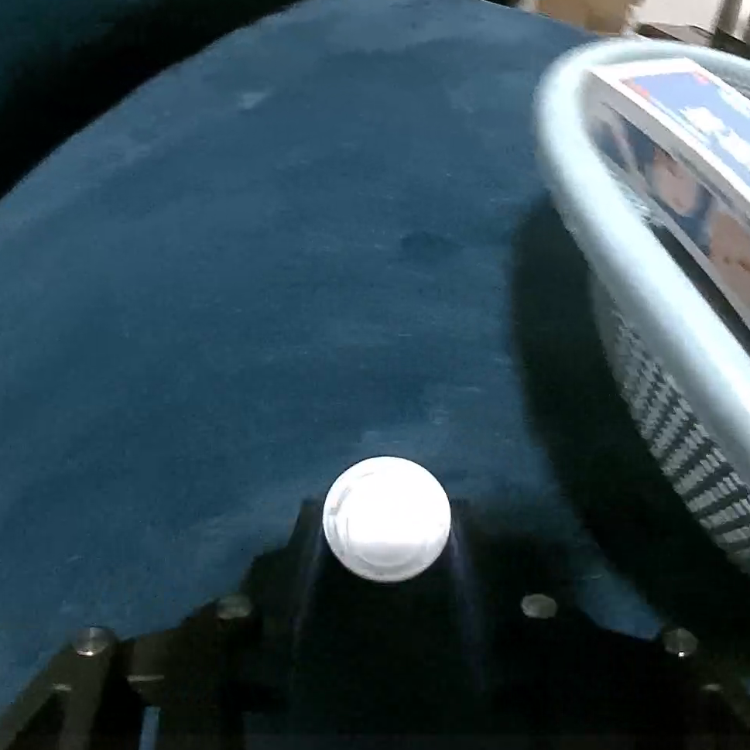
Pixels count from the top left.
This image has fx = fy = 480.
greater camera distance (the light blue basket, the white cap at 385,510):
white cap
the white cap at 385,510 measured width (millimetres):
32
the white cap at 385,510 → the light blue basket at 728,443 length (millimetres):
80
